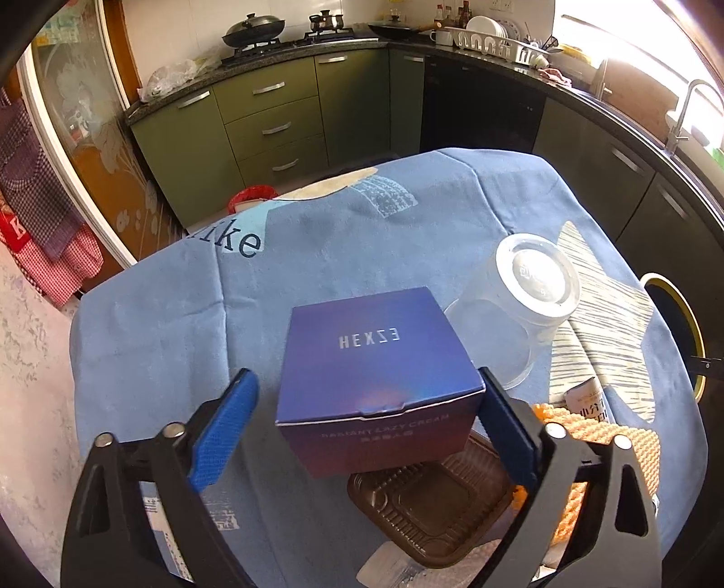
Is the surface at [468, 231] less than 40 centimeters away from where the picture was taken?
Yep
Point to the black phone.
Not found
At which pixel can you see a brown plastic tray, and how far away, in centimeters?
[430, 506], 12.1 centimeters
